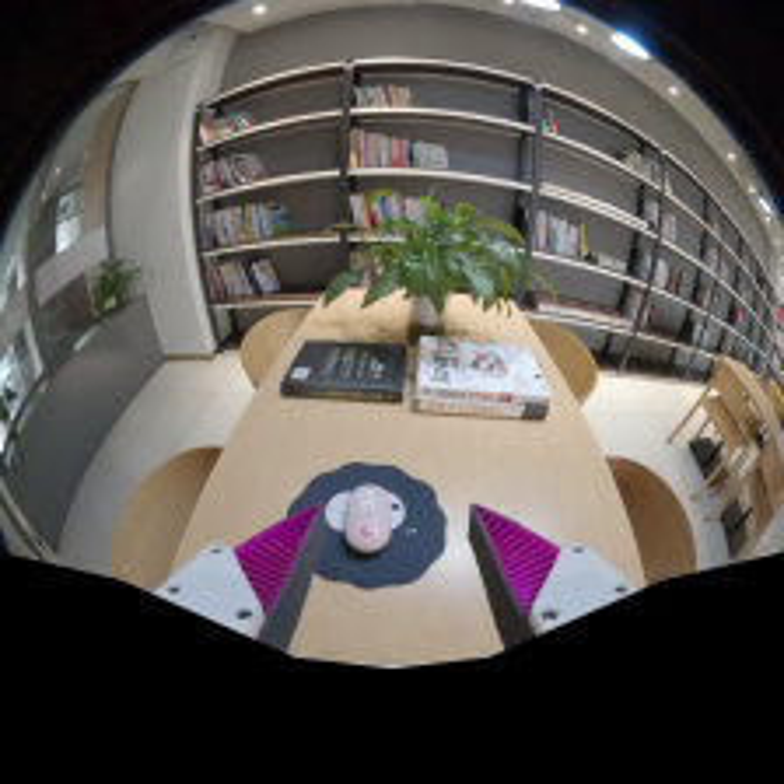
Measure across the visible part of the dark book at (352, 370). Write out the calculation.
Actual size ≈ 23.7 cm
Edges: (292, 368), (404, 373)
Size in the image = sqrt((404 - 292)^2 + (373 - 368)^2) = 112 px
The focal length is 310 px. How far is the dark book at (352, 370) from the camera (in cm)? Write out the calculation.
Depth = focal length * actual size / size in the image = 310 * 23.7 / 112 = 65.6 cm
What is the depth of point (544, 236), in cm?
163.3
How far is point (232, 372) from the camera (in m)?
2.038
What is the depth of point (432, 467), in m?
0.473
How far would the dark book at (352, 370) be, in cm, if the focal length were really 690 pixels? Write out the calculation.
Depth = focal length * actual size / size in the image = 690 * 23.7 / 112 = 146.0 cm
